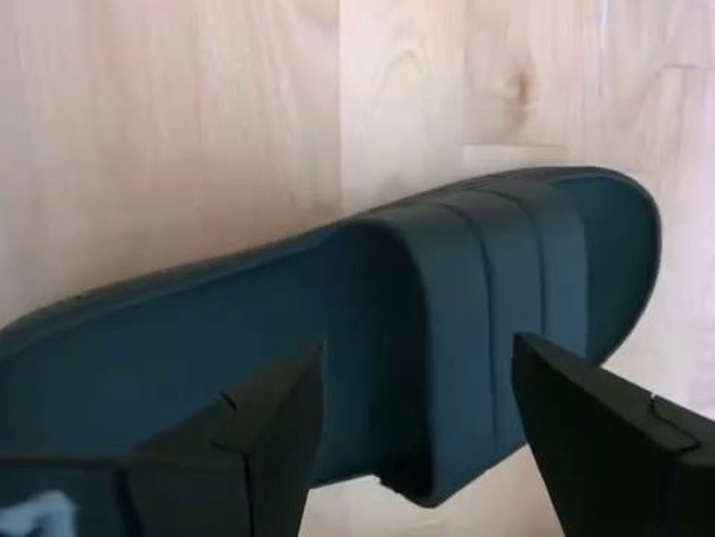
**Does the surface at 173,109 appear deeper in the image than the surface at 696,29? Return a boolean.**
False

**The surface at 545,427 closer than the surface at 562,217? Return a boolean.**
True

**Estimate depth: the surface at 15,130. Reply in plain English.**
Roughly 152 millimetres from the viewpoint.

